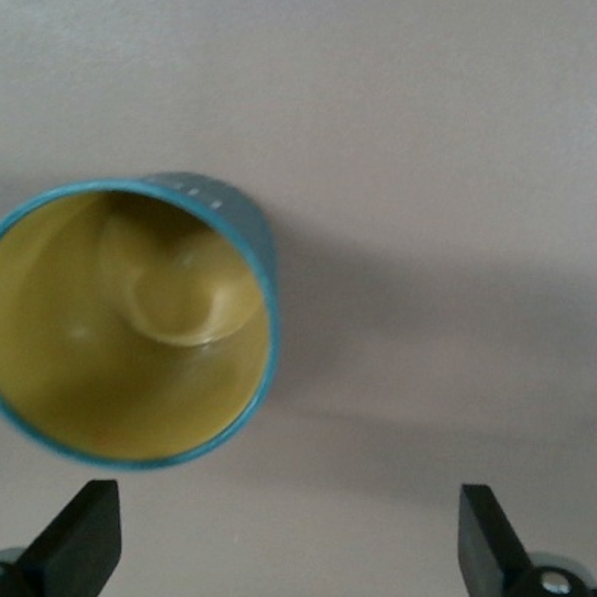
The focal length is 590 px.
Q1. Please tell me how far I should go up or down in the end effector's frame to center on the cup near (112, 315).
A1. It's 3.7cm up.

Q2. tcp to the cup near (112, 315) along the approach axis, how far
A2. Approx. 8.5cm.

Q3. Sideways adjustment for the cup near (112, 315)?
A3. 8.0cm left or so.

